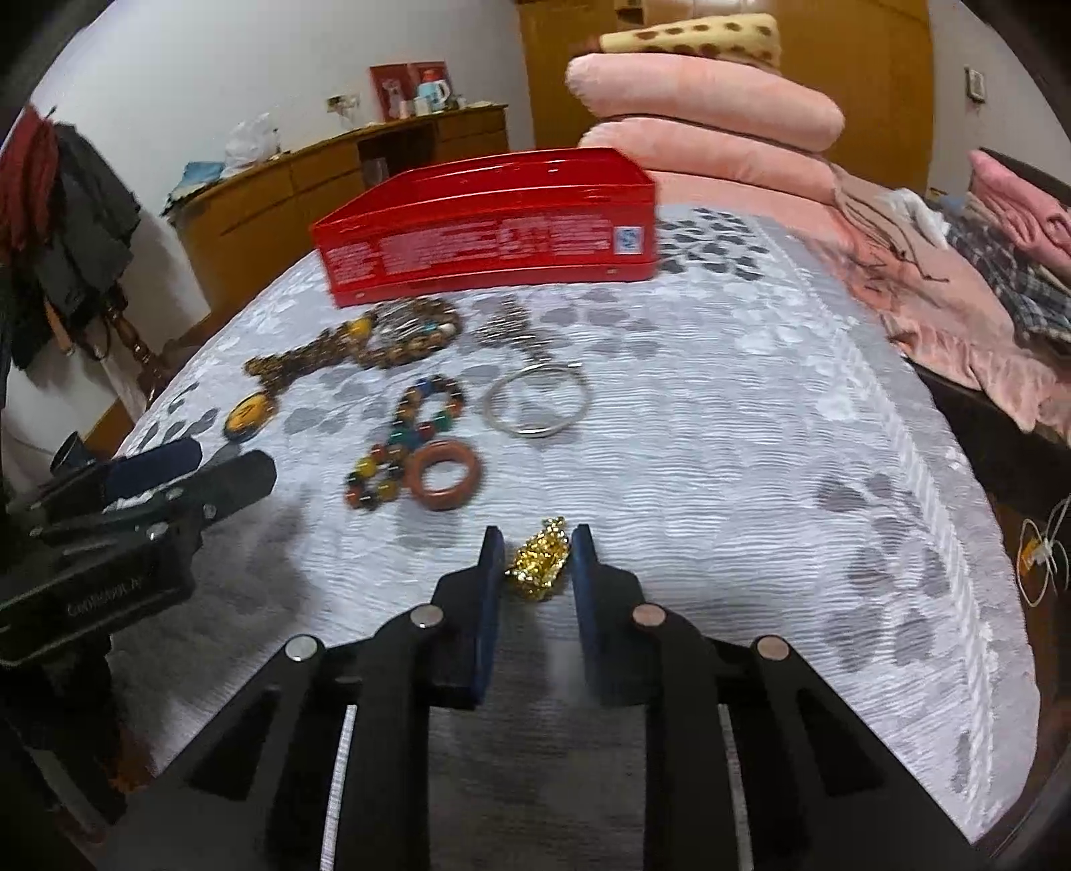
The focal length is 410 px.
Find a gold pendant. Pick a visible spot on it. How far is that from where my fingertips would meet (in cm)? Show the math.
Where the fingertips would meet: at (540, 553), depth ≈ 12.9 cm
Gold pendant: at (539, 570), depth ≈ 11.8 cm
Forward = object depth - fingertip depth = 11.8 - 12.9 = -1.1 cm
Right of the fingertips ≈ 0.0 cm
Down from the fingertips ≈ 0.2 cm
Straight-line distance = √(forward² + right² + down²) = √((-1.1)² + 0.0² + 0.2²) = 1.1 cm
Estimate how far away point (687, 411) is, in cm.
16.8
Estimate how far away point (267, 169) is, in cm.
105.6
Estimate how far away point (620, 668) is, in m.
0.068
